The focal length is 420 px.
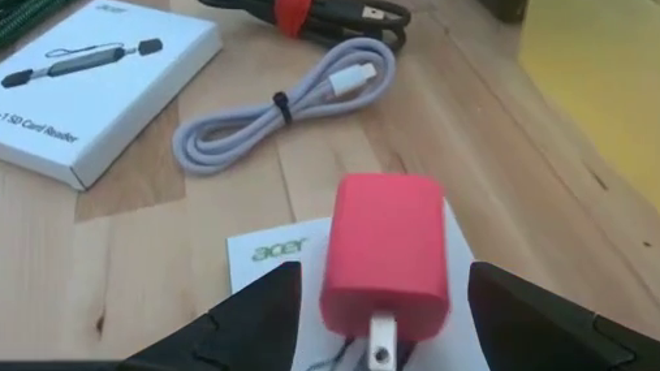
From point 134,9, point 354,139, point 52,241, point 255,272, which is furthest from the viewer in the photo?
point 134,9

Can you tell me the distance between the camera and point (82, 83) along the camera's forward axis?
0.210 meters

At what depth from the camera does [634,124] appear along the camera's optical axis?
6.96 inches

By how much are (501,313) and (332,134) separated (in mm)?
138

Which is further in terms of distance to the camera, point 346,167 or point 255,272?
point 346,167

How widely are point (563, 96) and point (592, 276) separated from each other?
0.333 feet

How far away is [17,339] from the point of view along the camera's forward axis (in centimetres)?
14.9

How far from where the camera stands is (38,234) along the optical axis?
0.176m

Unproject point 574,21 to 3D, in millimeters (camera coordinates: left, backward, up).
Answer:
(-114, -193, 76)

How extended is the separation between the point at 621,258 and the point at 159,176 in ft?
0.657

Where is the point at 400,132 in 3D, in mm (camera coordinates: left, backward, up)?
(-35, -210, 26)

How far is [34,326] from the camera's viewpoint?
5.96 inches

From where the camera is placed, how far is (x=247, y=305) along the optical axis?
7.8 centimetres

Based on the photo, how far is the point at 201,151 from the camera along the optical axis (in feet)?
0.634

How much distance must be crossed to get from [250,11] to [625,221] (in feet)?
0.743

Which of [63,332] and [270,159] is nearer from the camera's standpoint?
[63,332]

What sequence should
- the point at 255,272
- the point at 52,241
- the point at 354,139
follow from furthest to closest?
the point at 354,139
the point at 52,241
the point at 255,272

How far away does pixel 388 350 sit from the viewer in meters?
0.103

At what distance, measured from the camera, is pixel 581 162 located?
19.6 centimetres

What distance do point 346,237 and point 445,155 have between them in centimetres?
10.6

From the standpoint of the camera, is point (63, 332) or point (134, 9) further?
point (134, 9)

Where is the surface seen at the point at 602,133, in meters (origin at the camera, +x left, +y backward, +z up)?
(-0.130, -0.197, 0.025)

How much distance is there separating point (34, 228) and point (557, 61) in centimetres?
25.5
